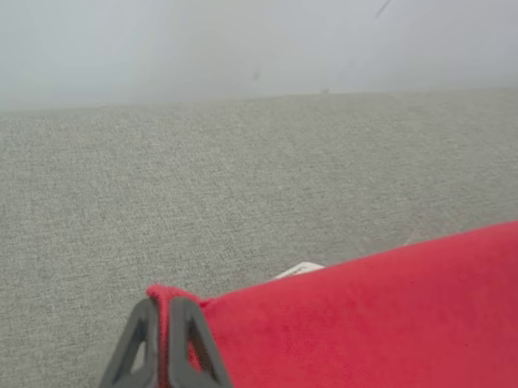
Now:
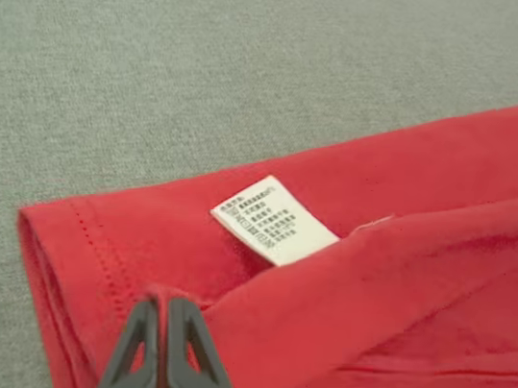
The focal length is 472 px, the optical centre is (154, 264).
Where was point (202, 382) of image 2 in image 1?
on the gripper
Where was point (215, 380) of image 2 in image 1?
on the gripper
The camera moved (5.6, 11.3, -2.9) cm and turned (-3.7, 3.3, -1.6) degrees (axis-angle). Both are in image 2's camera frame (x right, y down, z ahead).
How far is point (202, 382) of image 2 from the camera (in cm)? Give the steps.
Match in image 1: it moves with the camera, so can't triangulate
Depth by eye ≈ 7.8 cm
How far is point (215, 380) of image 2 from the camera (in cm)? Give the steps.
Match in image 1: it moves with the camera, so can't triangulate
Depth by eye ≈ 7.9 cm
